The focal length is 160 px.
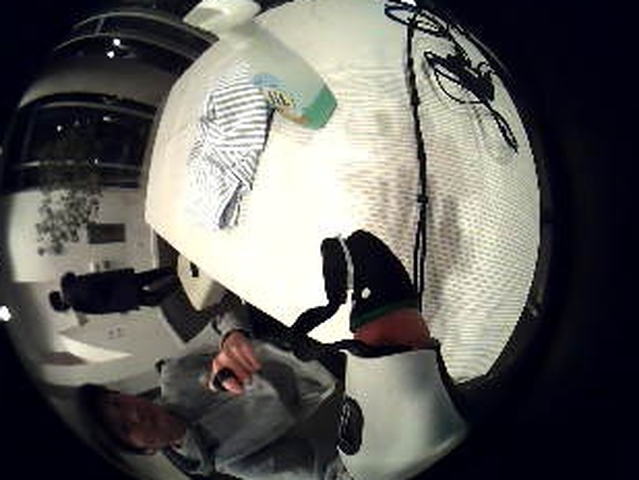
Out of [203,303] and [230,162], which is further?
[203,303]

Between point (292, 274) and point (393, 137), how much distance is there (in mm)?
221

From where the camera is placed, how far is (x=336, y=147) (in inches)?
7.40

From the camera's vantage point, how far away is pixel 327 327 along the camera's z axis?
207 mm

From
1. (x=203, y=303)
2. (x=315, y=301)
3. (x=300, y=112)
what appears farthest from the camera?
(x=203, y=303)

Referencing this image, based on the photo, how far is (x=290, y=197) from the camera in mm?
215

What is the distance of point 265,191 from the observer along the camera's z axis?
229mm

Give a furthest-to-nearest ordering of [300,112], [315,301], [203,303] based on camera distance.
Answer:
[203,303]
[315,301]
[300,112]

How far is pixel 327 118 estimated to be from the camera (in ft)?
0.599

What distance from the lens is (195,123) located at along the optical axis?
302 mm

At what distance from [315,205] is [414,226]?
120 millimetres

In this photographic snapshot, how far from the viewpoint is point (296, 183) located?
21.0 cm

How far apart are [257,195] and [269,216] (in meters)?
0.043

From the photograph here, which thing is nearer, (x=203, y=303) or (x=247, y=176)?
(x=247, y=176)

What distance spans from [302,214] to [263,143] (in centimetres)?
13.2

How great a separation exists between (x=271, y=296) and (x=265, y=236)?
99mm

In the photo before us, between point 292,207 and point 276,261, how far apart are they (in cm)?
8.5

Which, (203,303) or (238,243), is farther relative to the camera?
(203,303)

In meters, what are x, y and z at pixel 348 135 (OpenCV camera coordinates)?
(0.042, -0.130, 0.181)

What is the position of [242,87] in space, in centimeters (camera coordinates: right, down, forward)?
(-10.0, -23.0, 15.7)

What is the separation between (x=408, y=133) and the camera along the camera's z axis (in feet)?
0.516

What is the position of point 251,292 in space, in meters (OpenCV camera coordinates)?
(-0.118, 0.097, 0.263)

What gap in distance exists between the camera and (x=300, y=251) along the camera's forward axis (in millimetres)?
218
